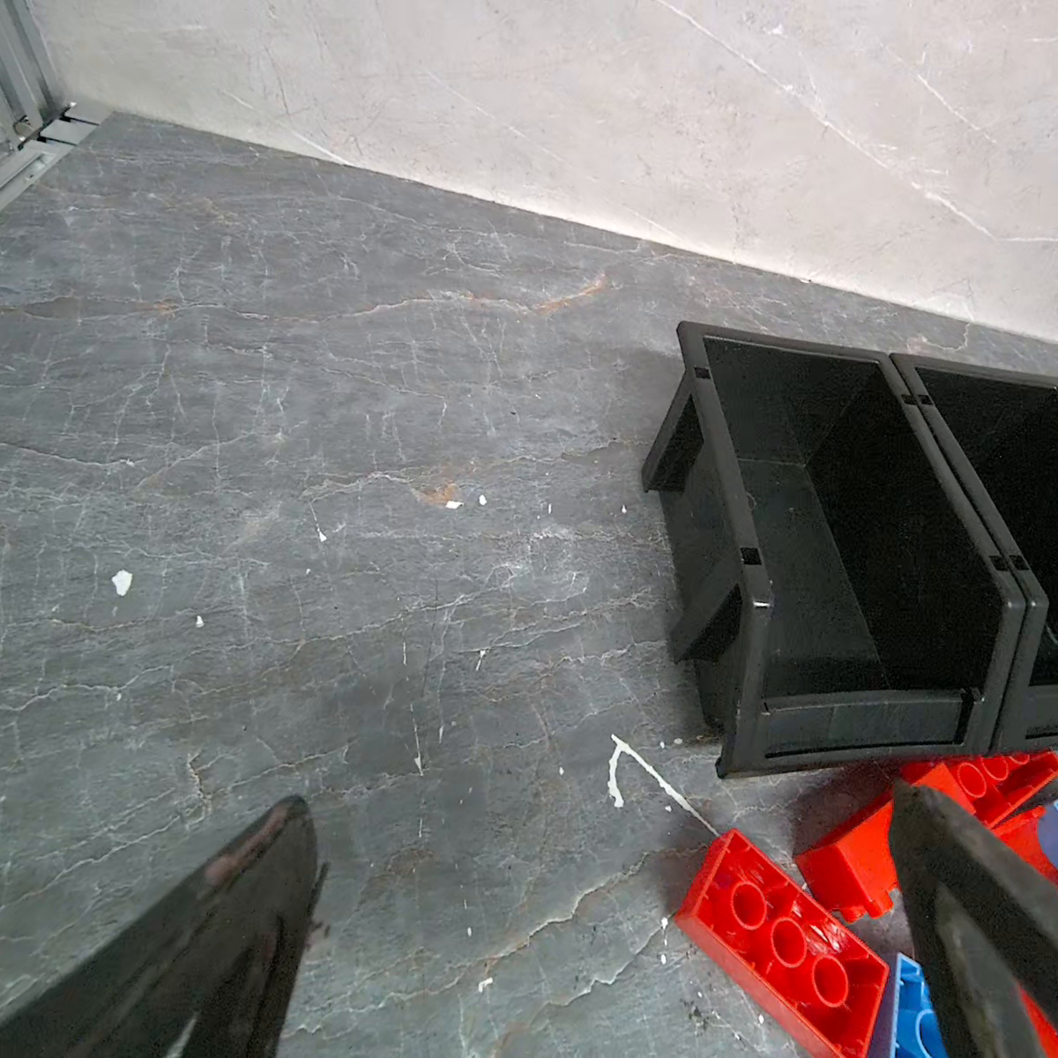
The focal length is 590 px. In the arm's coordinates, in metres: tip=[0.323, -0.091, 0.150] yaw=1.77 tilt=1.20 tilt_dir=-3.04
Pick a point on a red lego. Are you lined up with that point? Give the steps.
Red lego: at (751, 920)
Spot straight below the gripper: (508, 959)
Error right in the picture ≈ 0.079 m
Error up in the picture ≈ 0.009 m
Picture right, in the arm's axes = (cos(yaw), sin(yaw)) = (cos(1.77), sin(1.77)) = (-0.198, 0.980)
Picture up, in the arm's axes = (-sin(yaw), cos(yaw)) = (-0.980, -0.198)
Move = error right × picture right + error up × picture up = 0.079 × (-0.198, 0.980) + 0.009 × (-0.980, -0.198) = (-0.024, 0.076) m
Target = tip + move = (0.323, -0.091) + (-0.024, 0.076) = (0.299, -0.015) m
Length of the move = √((-0.024)² + 0.076²) = 0.080 m
Lined up (within 0.02 m)? 0.080 ≥ 0.02, so no
